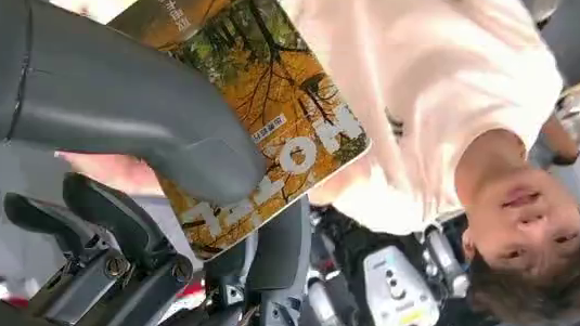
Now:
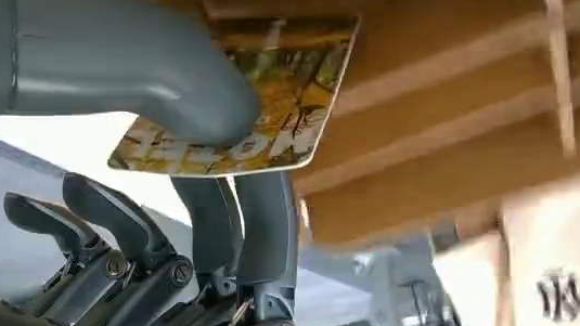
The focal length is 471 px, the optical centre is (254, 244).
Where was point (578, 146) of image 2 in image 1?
out of view
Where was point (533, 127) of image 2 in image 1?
out of view
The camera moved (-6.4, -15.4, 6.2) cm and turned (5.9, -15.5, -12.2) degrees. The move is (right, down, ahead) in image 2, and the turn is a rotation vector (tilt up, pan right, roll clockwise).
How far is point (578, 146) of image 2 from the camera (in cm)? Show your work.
In image 1: out of view, so can't triangulate
Depth by eye: about 16.1 cm
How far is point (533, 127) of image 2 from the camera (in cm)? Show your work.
In image 1: out of view, so can't triangulate
Depth by eye: about 17.0 cm
